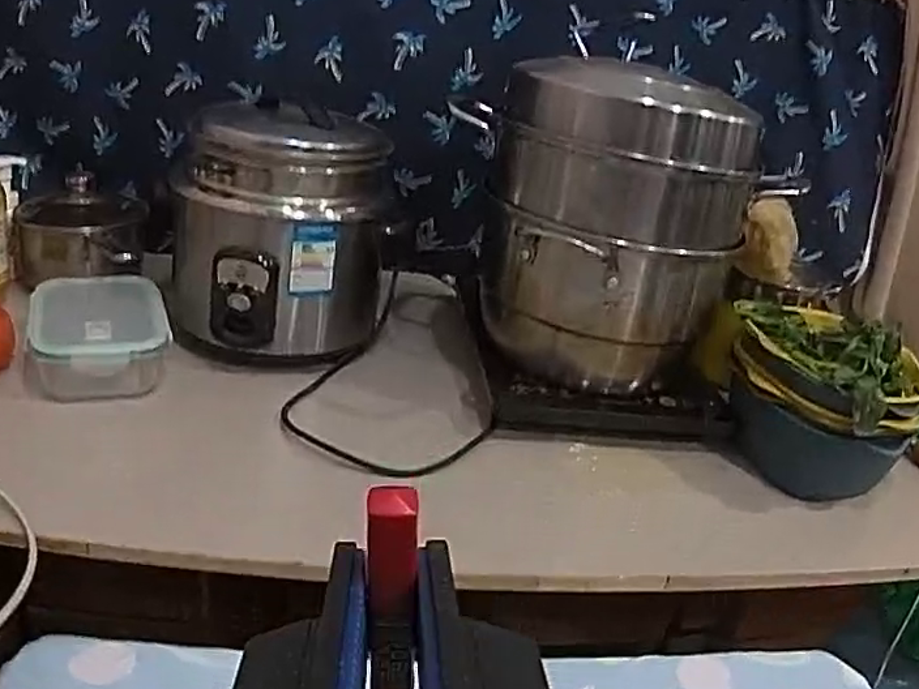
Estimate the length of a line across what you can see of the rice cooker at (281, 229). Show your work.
Actual size ≈ 23.4 cm
Edge pixels: (175, 229), (389, 229)
Size in the image = 389 - 175 = 214 px
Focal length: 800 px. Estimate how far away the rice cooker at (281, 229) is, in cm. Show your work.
Distance = focal length * actual size / size in the image = 800 * 23.4 / 214 = 87.5 cm
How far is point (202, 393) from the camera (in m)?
0.82
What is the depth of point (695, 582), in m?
0.64
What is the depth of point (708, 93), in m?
0.73
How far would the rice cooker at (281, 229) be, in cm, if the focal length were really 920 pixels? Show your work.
Distance = focal length * actual size / size in the image = 920 * 23.4 / 214 = 100.6 cm
